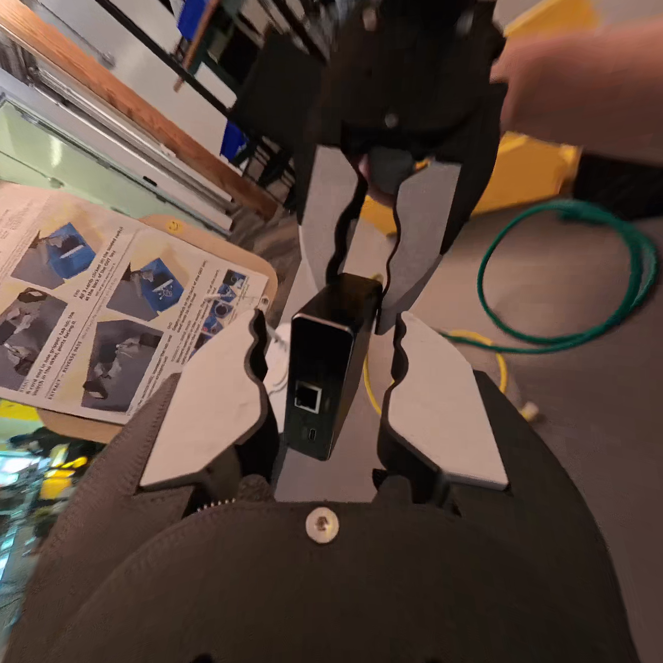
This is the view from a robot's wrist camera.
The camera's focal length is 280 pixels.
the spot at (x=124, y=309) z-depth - 15.7 in
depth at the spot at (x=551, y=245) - 12.5 in
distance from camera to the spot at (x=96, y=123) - 139.5 in
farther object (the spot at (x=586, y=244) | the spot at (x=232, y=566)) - the spot at (x=586, y=244)
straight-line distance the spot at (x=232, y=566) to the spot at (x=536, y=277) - 15.1 in
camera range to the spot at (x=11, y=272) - 14.7 in
